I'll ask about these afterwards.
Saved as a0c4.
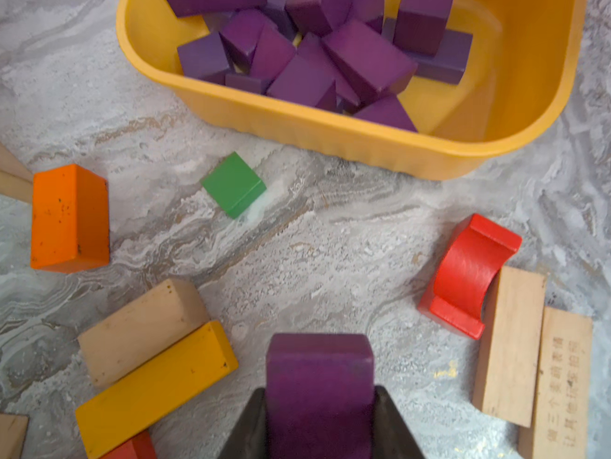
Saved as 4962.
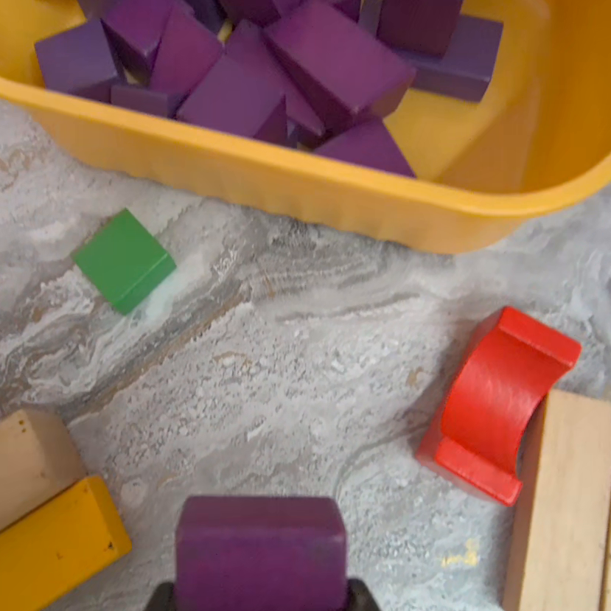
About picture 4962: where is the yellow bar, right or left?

Left.

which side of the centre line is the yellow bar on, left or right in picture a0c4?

Left.

